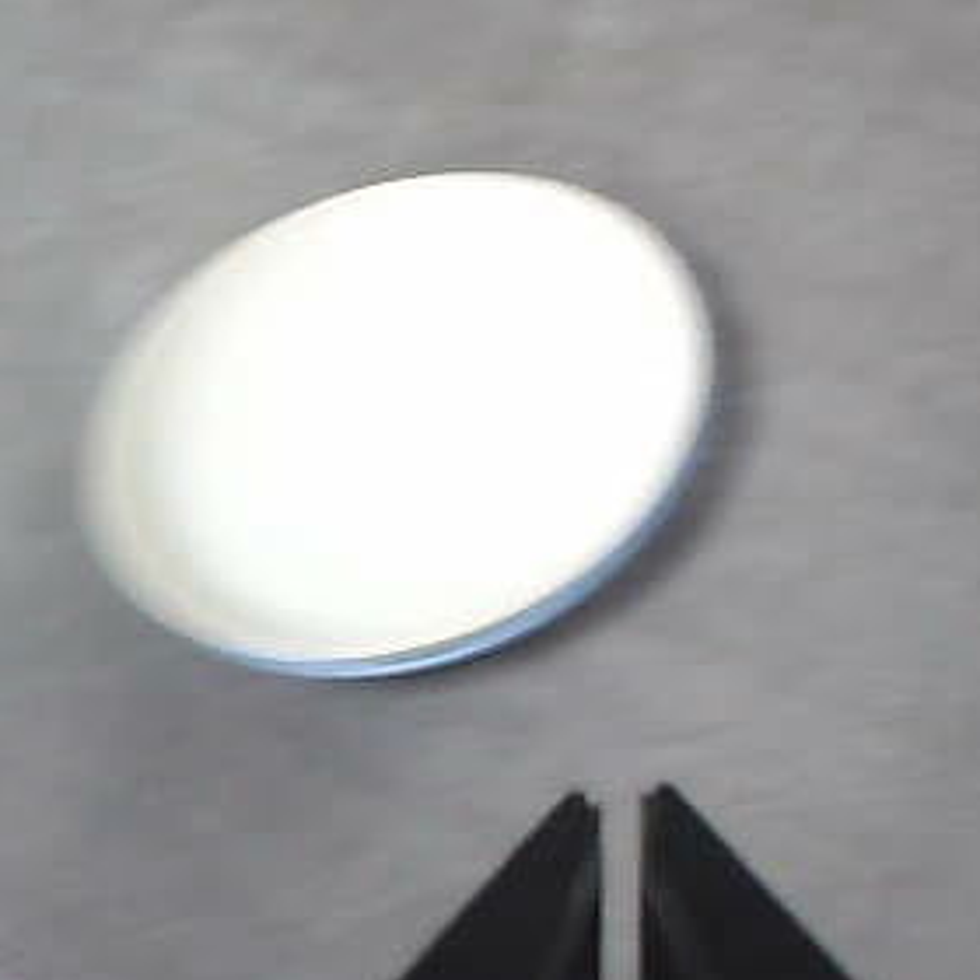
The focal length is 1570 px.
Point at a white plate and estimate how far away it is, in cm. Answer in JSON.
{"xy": [411, 414], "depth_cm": 54.8}
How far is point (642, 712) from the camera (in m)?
0.475
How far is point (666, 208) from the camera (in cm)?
58.4
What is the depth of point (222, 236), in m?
0.627
